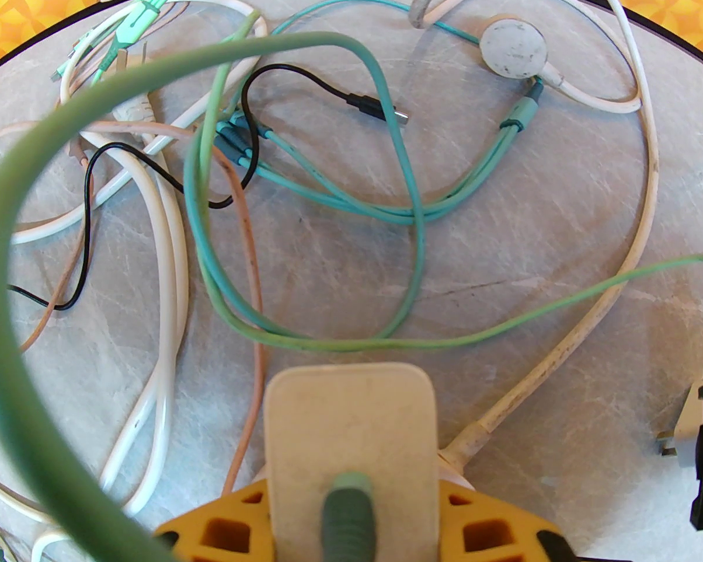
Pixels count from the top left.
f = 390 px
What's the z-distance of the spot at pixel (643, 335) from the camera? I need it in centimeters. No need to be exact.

Looks like 15 centimeters.

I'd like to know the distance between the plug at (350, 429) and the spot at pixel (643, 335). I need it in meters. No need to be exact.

Around 0.17 meters, point to point.

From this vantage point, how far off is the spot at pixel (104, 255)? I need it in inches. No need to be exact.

About 7 inches.

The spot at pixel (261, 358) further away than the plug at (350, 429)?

yes

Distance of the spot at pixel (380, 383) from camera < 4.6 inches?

yes

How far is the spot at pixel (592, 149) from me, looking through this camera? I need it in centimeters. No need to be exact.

It's about 17 centimeters away.

